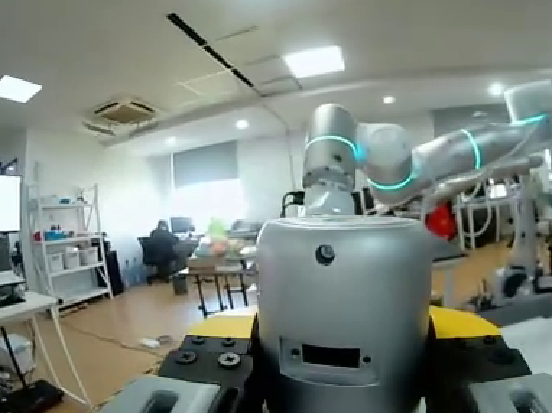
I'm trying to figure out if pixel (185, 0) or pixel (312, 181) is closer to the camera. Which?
pixel (312, 181)
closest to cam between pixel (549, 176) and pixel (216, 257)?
pixel (216, 257)
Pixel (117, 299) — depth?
approximately 411 centimeters
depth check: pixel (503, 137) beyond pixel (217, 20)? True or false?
false
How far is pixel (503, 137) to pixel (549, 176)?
approximately 469 centimeters
